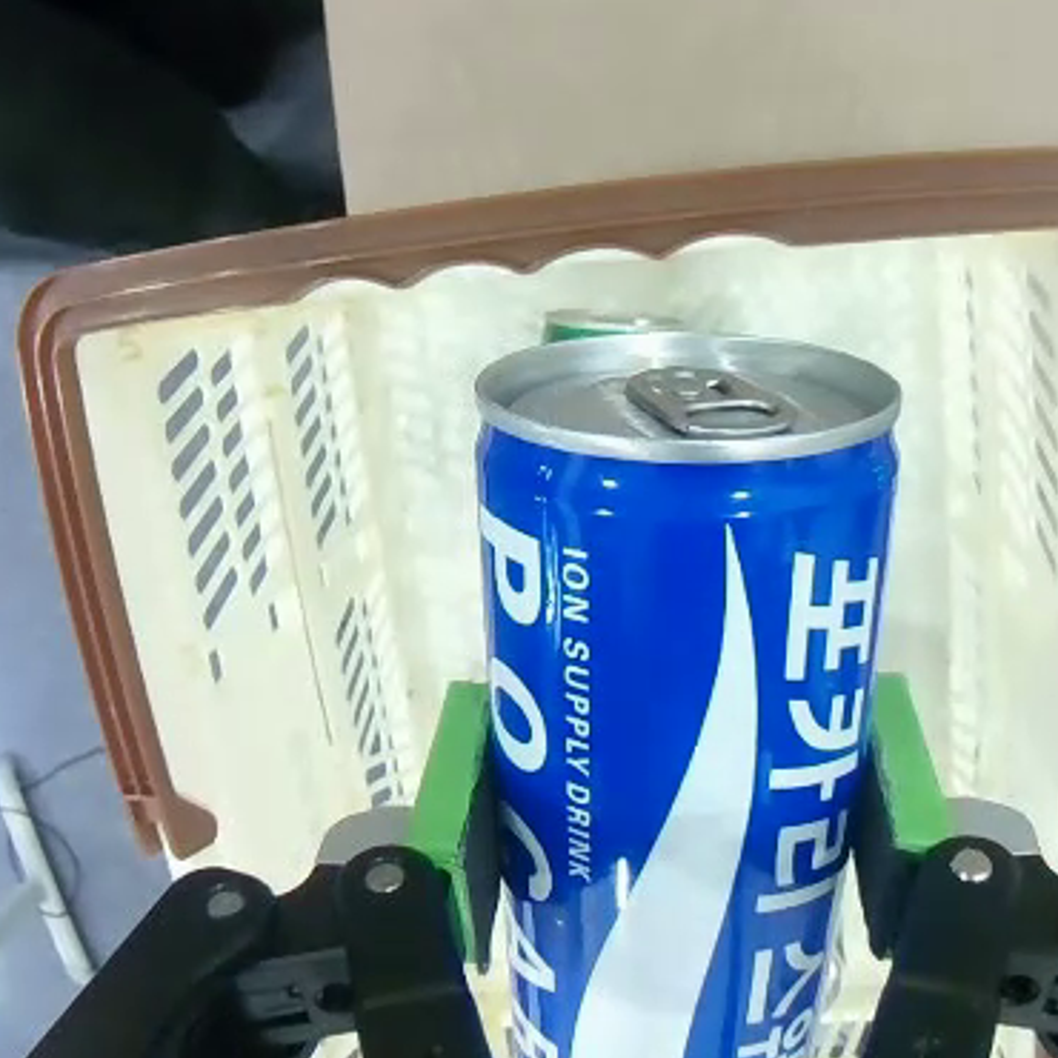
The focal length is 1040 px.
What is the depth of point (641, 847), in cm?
11.4
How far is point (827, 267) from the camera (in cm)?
38.7
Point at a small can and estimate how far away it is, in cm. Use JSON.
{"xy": [690, 490], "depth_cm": 10.3}
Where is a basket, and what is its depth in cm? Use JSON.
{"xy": [250, 404], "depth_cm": 31.9}
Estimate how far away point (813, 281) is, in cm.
39.0
